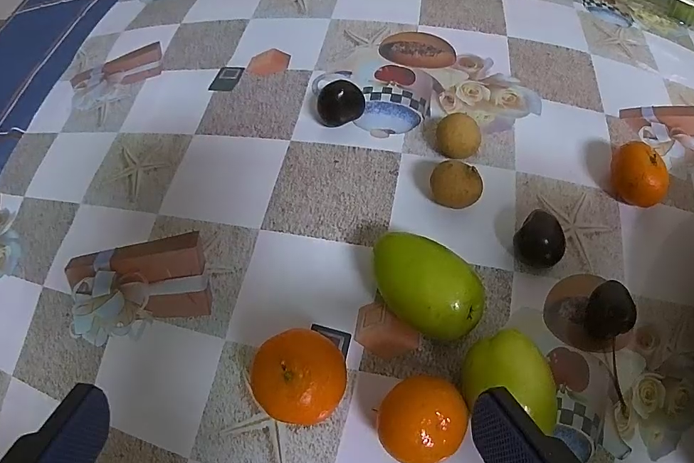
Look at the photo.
How much is the width of the green mango located at (430, 289)?
=> Just about 35 millimeters.
How much jaw opening does the orange located at (297, 369) require?
=> Something like 39 millimeters.
Roughly how far is the green mango located at (430, 289) from the orange located at (297, 369) in the actual scene?
=> That's roughly 62 millimeters.
